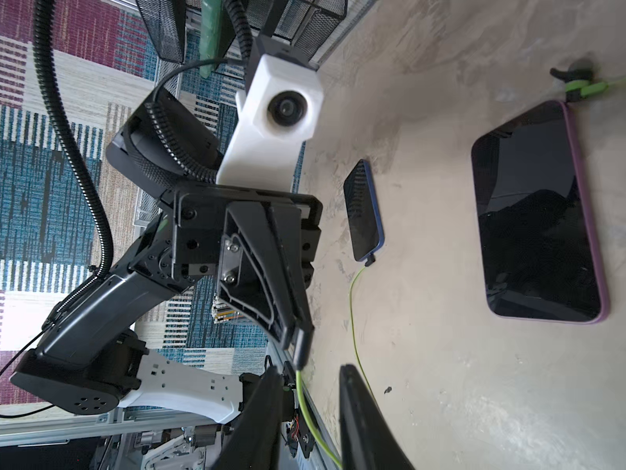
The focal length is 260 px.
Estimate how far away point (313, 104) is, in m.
0.151
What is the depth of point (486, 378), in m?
0.222
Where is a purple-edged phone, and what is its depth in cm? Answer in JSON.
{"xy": [540, 247], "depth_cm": 19.2}
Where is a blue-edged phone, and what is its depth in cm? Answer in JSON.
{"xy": [365, 224], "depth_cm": 41.2}
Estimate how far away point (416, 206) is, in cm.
32.2
